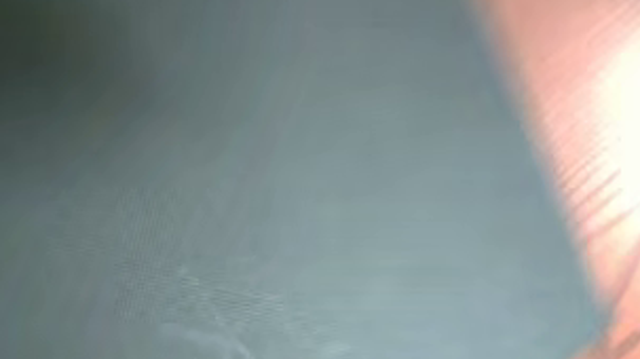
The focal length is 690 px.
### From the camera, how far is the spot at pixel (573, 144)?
34.0 centimeters

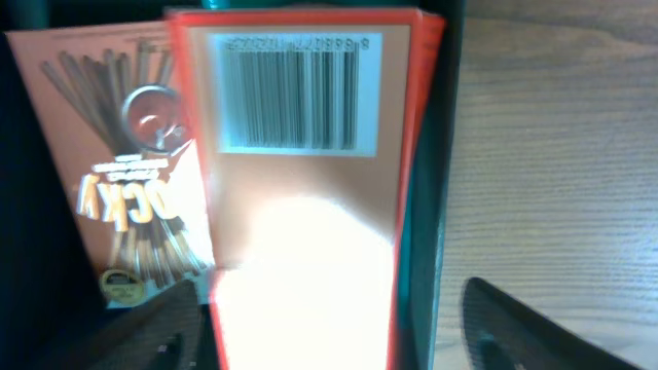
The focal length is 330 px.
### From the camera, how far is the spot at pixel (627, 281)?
20.2 centimeters

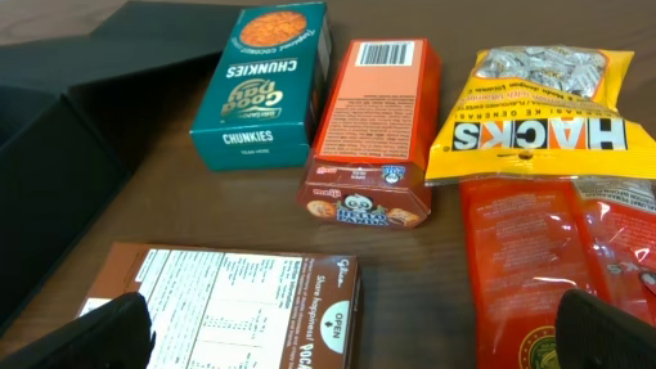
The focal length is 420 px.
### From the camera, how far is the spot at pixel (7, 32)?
52.3 centimeters

